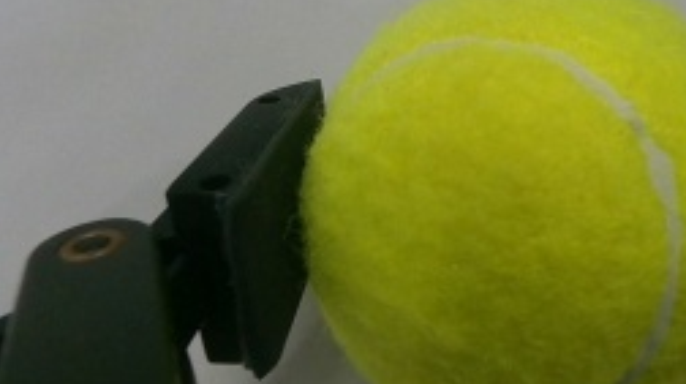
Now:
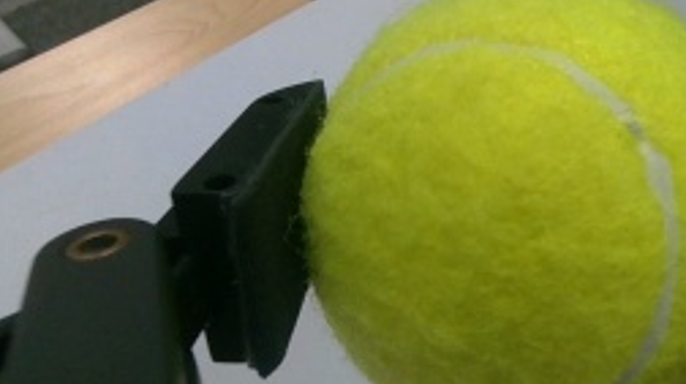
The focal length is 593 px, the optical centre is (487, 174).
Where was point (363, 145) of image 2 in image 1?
moved
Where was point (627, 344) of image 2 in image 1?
moved
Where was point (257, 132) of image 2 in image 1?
on the gripper
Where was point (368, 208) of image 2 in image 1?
moved
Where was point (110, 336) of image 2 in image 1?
on the gripper
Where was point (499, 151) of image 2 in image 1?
moved
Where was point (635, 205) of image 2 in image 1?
moved
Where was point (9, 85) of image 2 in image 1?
out of view
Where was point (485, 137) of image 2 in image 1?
moved
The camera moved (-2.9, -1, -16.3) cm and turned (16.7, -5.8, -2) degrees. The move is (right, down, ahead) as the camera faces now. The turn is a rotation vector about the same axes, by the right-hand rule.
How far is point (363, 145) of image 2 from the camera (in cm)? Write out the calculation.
Match in image 1: it moved, so can't triangulate
Estimated depth ≈ 8.0 cm
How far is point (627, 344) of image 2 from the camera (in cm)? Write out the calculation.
Match in image 1: it moved, so can't triangulate
Estimated depth ≈ 7.3 cm
